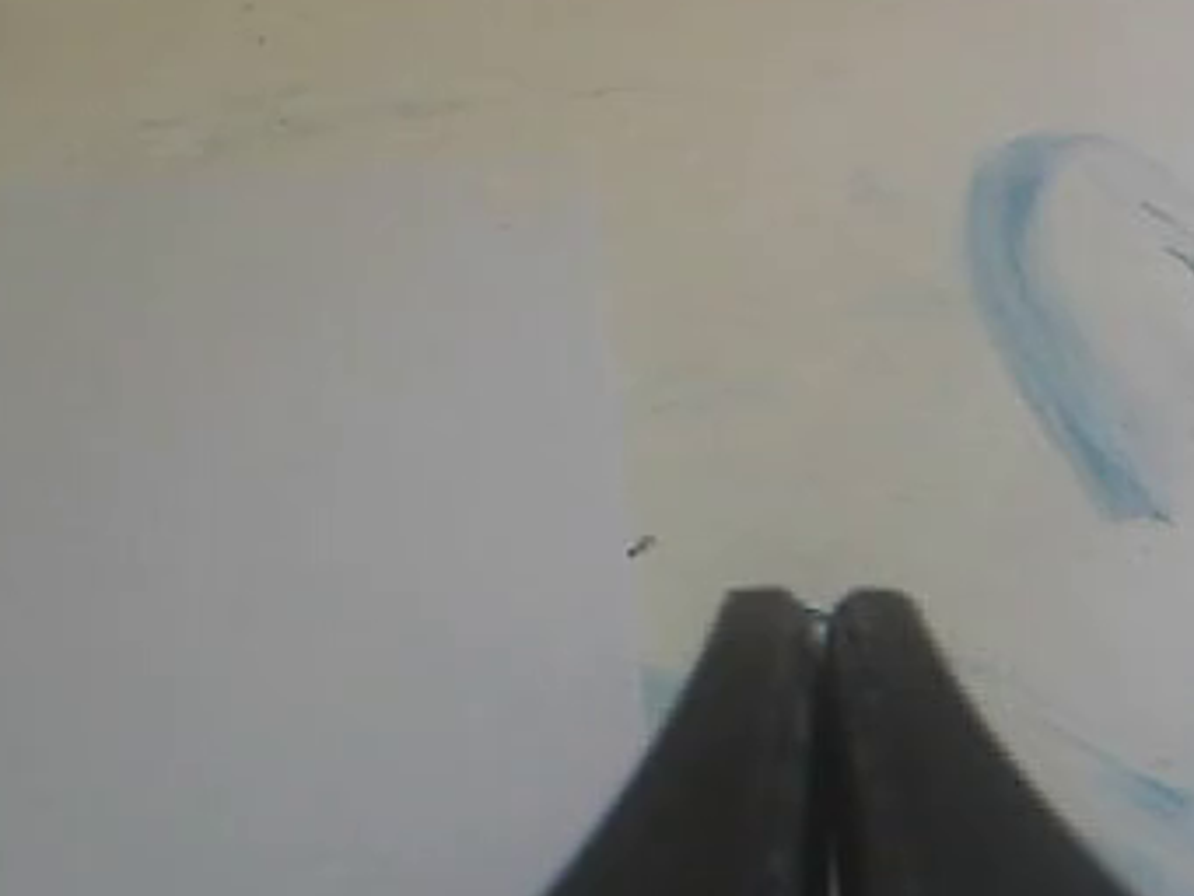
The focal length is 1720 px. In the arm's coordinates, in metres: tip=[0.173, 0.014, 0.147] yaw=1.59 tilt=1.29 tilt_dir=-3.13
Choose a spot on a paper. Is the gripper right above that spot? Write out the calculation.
Paper: pixel (131, 554)
Where the gripper would land: below the image
Error right in the image ≈ -0.120 m
Error up in the image ≈ 0.161 m
Image right, in the arm's axes = (cos(yaw), sin(yaw)) = (cos(1.59), sin(1.59)) = (-0.019, 1.000)
Image up, in the arm's axes = (-sin(yaw), cos(yaw)) = (-1.000, -0.019)
Move = error right * image right + error up * image up = -0.120 * (-0.019, 1.000) + 0.161 * (-1.000, -0.019) = (-0.159, -0.123) m
New position = tip + move = (0.173, 0.014) + (-0.159, -0.123) = (0.014, -0.109) m
Distance to move = sqrt((-0.159)^2 + (-0.123)^2) = 0.201 m
Lined up (within 0.02 m)? 0.201 >= 0.02, so no
